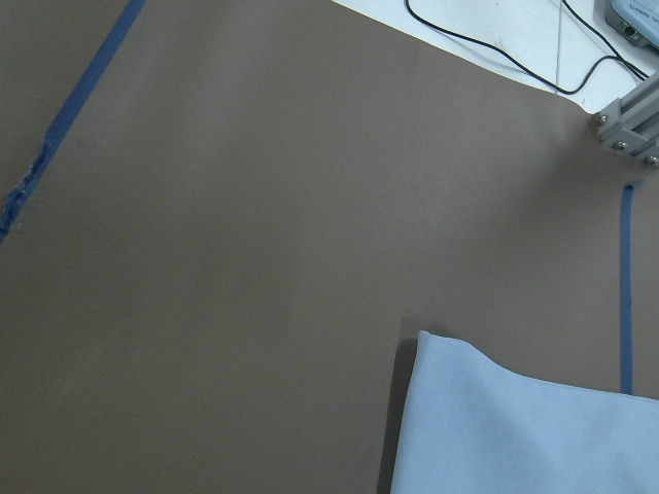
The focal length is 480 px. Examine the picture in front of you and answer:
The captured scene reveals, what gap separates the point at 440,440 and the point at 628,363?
0.529 ft

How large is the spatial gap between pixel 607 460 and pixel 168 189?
324 millimetres

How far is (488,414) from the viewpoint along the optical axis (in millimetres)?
292

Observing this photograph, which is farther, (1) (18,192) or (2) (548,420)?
(2) (548,420)

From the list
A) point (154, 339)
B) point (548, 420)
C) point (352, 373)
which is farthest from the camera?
point (548, 420)

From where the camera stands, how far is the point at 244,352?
0.265 m

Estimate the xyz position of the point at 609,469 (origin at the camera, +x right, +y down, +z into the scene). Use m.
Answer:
(0.178, 0.141, 0.304)

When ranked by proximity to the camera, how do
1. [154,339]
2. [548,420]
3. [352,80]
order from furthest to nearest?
[352,80] → [548,420] → [154,339]

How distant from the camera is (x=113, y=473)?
228mm

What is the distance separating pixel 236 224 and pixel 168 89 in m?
0.103

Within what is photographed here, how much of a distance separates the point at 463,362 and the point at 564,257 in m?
0.124

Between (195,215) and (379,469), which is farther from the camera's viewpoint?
(195,215)

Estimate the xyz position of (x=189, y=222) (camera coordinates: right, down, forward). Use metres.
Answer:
(-0.082, -0.016, 0.282)

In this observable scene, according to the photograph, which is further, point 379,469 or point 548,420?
point 548,420

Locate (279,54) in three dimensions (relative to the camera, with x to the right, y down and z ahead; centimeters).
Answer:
(-3.6, -14.1, 34.4)

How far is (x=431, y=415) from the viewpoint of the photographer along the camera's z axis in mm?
280

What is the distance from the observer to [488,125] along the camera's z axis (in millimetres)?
378

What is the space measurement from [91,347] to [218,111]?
6.46 inches

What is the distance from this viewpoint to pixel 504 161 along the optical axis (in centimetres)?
37.0

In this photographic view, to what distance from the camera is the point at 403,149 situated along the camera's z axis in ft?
1.134

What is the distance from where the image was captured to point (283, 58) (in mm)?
344

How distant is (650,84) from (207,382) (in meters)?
0.383

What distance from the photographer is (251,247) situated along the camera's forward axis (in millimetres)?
287
